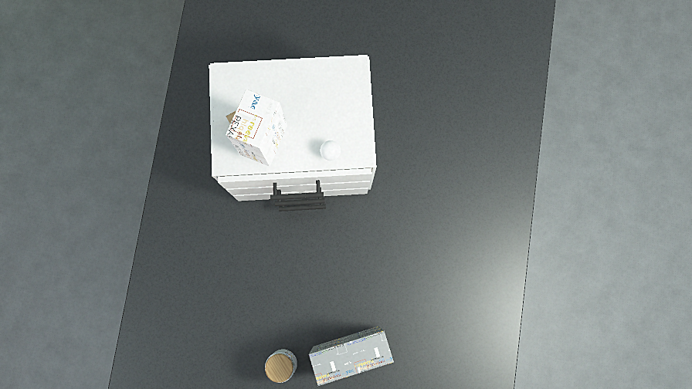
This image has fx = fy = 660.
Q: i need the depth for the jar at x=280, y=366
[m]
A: approximately 1.41m
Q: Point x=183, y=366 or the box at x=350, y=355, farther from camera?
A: point x=183, y=366
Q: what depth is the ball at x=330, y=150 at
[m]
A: approximately 1.27m
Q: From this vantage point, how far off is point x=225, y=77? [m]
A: approximately 1.33m
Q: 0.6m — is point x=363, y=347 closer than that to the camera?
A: no
